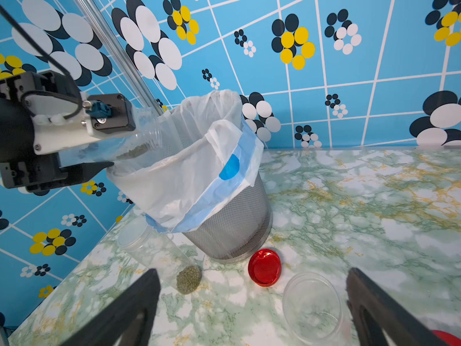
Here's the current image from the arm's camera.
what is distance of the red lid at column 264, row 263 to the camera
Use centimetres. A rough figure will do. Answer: About 38 centimetres.
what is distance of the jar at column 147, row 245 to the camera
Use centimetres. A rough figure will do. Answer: About 31 centimetres.
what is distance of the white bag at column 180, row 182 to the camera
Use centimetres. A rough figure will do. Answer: About 25 centimetres.
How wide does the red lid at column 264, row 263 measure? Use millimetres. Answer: About 64 millimetres.
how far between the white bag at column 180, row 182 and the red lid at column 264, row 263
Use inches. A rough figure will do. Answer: About 9 inches.
